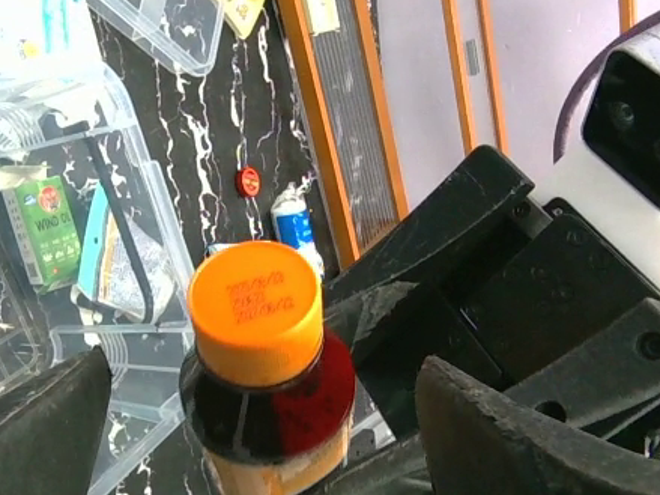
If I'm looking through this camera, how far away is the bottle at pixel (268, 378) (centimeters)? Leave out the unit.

12.4

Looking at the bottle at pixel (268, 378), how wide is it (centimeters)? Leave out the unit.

4.3

